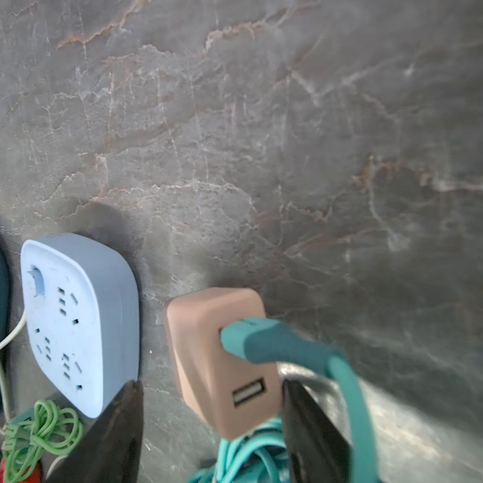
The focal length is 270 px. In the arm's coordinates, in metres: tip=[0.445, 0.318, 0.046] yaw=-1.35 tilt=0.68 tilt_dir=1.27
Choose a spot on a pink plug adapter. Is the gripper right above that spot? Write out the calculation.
Pink plug adapter: pixel (219, 355)
Going straight down, the gripper lands at: (213, 394)
Offset right in the picture ≈ 0.001 m
Offset up in the picture ≈ 0.013 m
Picture right, in the arm's axes = (cos(yaw), sin(yaw)) = (cos(-1.35), sin(-1.35)) = (0.219, -0.976)
Picture up, in the arm's axes = (-sin(yaw), cos(yaw)) = (0.976, 0.219)
Move = offset right · picture right + offset up · picture up = 0.001 · (0.219, -0.976) + 0.013 · (0.976, 0.219) = (0.013, 0.002) m
Target = tip + move = (0.445, 0.318) + (0.013, 0.002) = (0.458, 0.320) m
Length of the move = √(0.013² + 0.002²) = 0.013 m
Lined up (within 0.02 m)? 0.013 < 0.02, so yes
